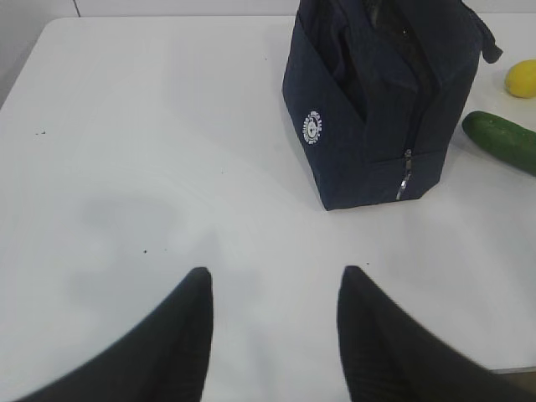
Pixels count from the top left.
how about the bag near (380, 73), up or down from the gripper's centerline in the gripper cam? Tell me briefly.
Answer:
The gripper should go up.
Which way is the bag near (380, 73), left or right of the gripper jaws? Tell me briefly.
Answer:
Right, that's it.
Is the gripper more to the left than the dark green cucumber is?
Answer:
yes
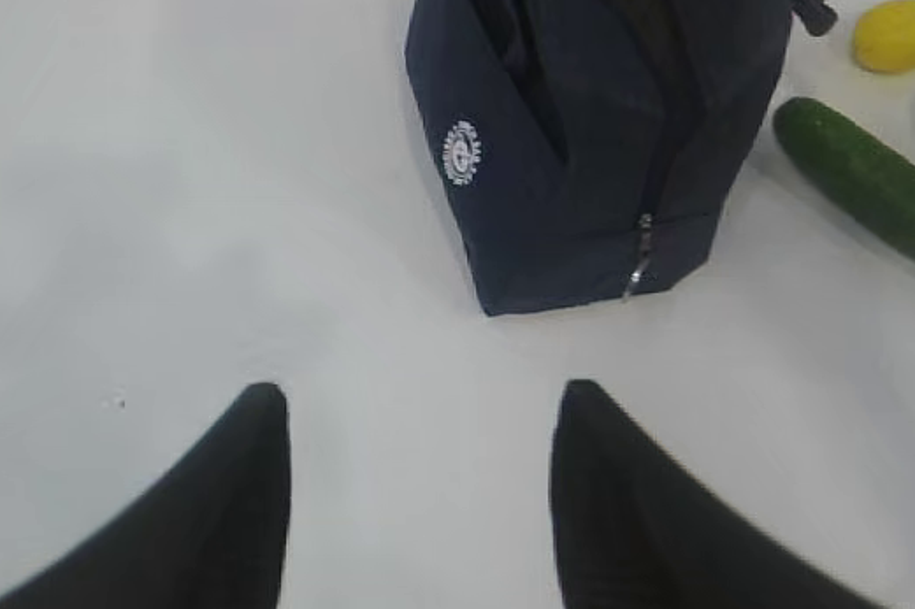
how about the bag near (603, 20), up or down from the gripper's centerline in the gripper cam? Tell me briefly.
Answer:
The gripper should go up.
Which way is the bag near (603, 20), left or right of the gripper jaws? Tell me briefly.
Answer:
Right, that's it.
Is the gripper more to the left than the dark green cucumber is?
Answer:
yes
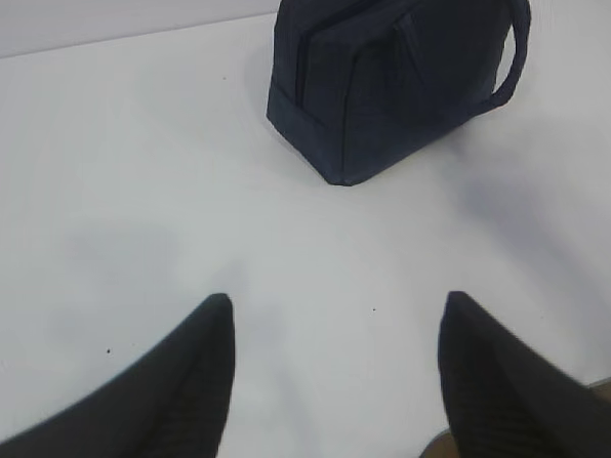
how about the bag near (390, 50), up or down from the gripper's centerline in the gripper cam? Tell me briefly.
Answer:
The gripper should go up.
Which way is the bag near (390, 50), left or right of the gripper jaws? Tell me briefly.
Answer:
Right, that's it.
